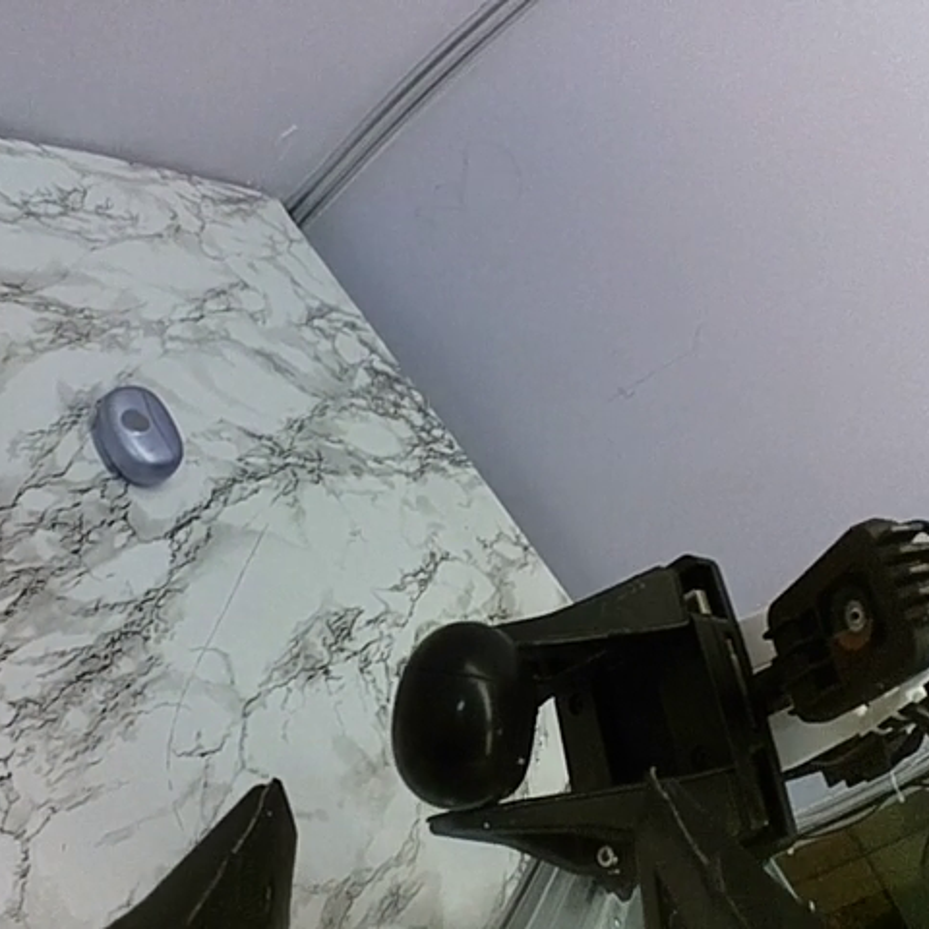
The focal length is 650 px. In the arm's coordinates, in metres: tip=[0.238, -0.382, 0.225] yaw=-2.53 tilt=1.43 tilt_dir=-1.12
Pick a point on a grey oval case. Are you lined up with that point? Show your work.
Grey oval case: at (138, 434)
Where the gripper would land, going straight down: (67, 922)
Offset right in the picture ≈ -0.066 m, ignoring height (the point only appears right of the landing spot because of the viewpoint)
Offset up in the picture ≈ 0.244 m
Picture right, in the arm's axes = (cos(yaw), sin(yaw)) = (cos(-2.53), sin(-2.53)) = (-0.819, -0.574)
Picture up, in the arm's axes = (-sin(yaw), cos(yaw)) = (0.574, -0.819)
Move = offset right * picture right + offset up * picture up = -0.066 * (-0.819, -0.574) + 0.244 * (0.574, -0.819) = (0.194, -0.162) m
Goal = tip + move = (0.238, -0.382) + (0.194, -0.162) = (0.432, -0.544) m
Distance to move = sqrt(0.194^2 + (-0.162)^2) = 0.253 m
Lined up (within 0.02 m)? 0.253 >= 0.02, so no
